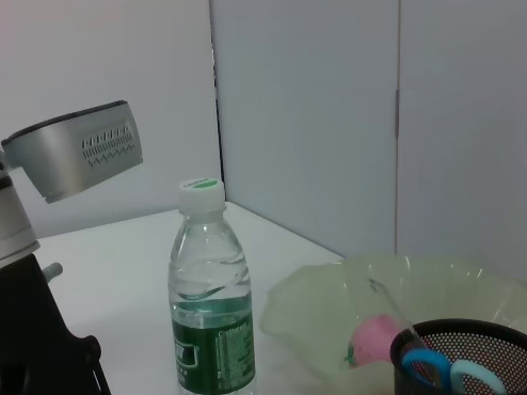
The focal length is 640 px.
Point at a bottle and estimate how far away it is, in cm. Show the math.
Pixel: (210, 291)
Opposite edges: (169, 306), (250, 299)
Size in the image = √((250 - 169)² + (306 - 299)²) = 81 px
True size ≈ 5.8 cm
Distance = focal length · true size / size in the image = 640 · 5.8 / 81 = 45.8 cm
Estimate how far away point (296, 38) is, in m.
0.759
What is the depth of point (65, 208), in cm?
92.0
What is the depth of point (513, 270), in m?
0.538
